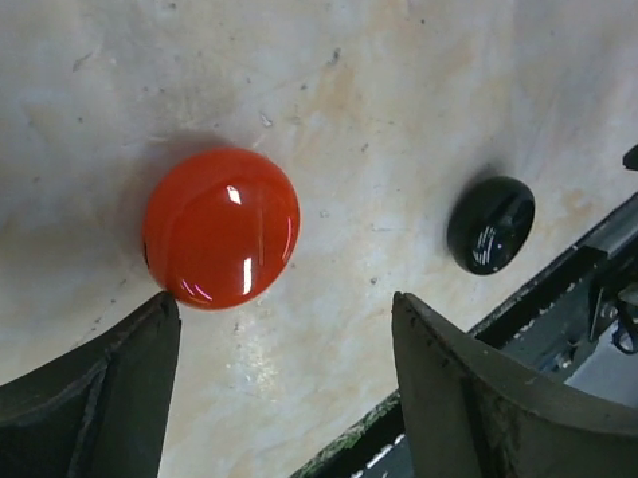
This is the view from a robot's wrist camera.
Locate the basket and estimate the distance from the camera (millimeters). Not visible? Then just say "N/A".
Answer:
N/A
distance from camera to the glossy round red disc? [millimeters]
Not visible? Then just say "N/A".
Answer:
The camera is 141 mm from the glossy round red disc.
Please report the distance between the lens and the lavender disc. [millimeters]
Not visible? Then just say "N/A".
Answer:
N/A
From this vantage point, how far off is the spot at pixel (125, 430)? [millimeters]
Answer:
Looks like 98 mm.
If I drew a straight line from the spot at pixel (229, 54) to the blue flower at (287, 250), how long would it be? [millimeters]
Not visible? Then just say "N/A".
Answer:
N/A
